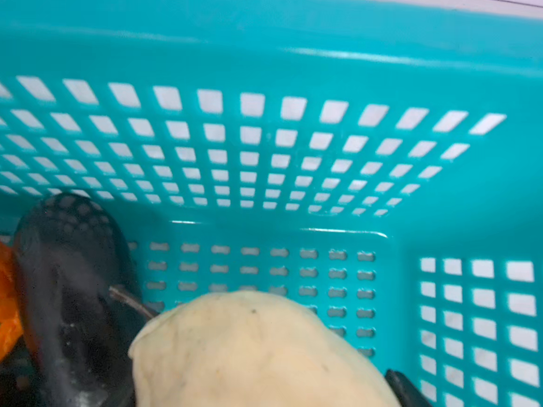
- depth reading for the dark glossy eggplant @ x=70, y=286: 11.5cm.
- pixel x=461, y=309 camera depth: 13.0cm.
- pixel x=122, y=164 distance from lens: 11.5cm.
